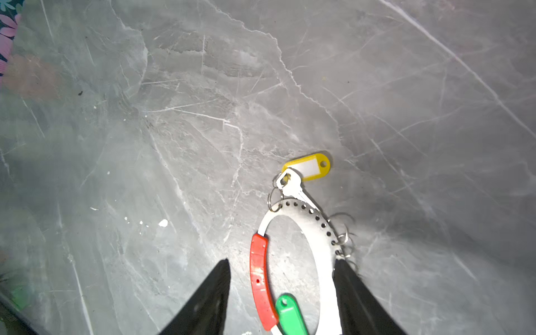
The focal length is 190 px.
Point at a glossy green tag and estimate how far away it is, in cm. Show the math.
Pixel: (289, 315)
Edge pixels: (278, 320), (301, 312)
Apparent span = √((301 − 278)² + (320 − 312)²) = 24 px
Real span ≈ 2.3 cm
Depth = focal length × real span / apparent span = 190 × 2.3 / 24 = 18.2 cm
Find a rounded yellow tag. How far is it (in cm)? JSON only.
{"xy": [308, 167], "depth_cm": 18.4}
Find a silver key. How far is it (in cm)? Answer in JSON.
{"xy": [291, 187], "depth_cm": 18.9}
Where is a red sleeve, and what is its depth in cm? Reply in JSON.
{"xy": [259, 284], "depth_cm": 18.4}
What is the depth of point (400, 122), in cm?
17.0
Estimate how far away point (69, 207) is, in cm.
27.9
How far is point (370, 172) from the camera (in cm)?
17.2
